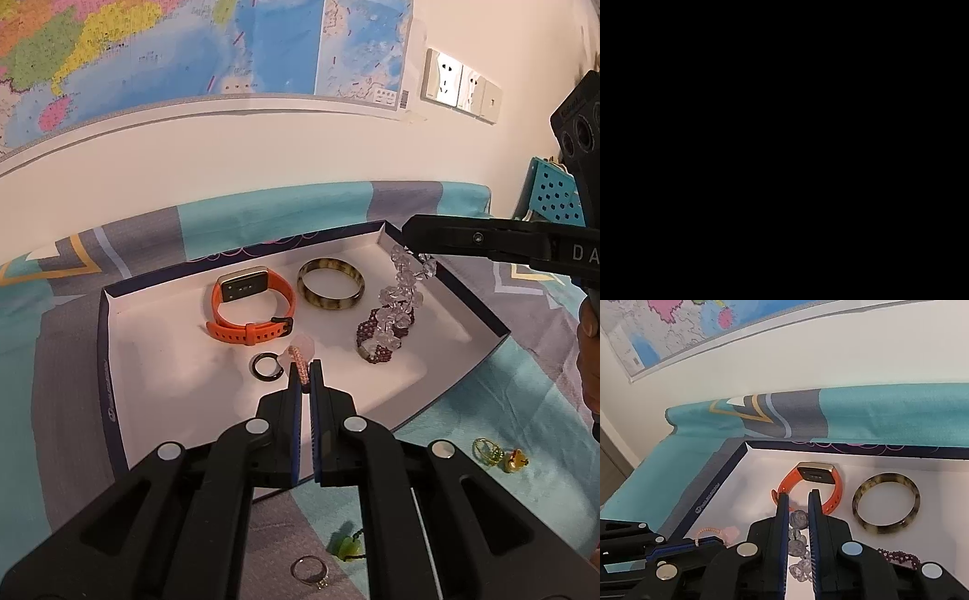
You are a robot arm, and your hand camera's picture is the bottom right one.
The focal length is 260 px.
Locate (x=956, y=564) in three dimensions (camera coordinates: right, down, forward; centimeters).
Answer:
(12.7, 8.9, 14.8)

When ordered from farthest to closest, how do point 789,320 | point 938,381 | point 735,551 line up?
point 789,320
point 938,381
point 735,551

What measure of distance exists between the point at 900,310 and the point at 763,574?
261mm

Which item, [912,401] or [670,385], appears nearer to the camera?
[912,401]

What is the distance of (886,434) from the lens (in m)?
0.303

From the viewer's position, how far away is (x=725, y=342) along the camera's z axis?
14.65 inches

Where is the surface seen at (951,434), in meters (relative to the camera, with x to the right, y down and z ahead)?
(0.188, -0.016, 0.249)

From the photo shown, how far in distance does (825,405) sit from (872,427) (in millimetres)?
67

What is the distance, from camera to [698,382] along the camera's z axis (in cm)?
48.7

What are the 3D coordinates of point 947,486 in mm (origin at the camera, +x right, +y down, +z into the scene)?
(145, 35, 196)

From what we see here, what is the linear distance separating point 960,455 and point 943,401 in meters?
0.076

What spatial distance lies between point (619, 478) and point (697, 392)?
114.5 cm

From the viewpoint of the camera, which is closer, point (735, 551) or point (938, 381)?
point (735, 551)

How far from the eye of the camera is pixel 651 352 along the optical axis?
50.4 cm

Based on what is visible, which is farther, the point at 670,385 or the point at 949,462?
the point at 670,385

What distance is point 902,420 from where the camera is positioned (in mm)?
278

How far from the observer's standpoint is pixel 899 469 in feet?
0.756

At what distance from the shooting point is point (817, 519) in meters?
0.096

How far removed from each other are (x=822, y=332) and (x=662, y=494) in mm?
346

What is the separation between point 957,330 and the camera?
0.639ft

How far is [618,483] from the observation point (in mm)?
1288

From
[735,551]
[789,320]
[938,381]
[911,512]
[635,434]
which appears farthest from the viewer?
[635,434]

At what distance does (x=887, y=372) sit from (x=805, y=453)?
0.135 metres
